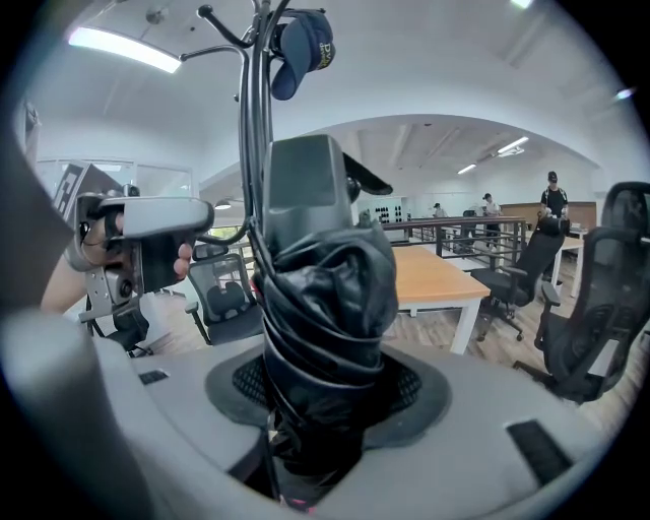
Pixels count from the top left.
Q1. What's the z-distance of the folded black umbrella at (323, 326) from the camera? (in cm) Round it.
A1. I'd say 6 centimeters.

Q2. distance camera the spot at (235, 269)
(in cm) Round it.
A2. Its depth is about 149 centimeters.

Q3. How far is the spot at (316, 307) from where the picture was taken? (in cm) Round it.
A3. It's about 6 centimeters away.

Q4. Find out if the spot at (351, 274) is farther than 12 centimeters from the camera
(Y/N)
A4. N

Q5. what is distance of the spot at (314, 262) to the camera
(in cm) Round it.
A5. Roughly 7 centimeters.

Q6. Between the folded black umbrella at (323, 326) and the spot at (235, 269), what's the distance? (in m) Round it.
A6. They're about 1.73 meters apart.

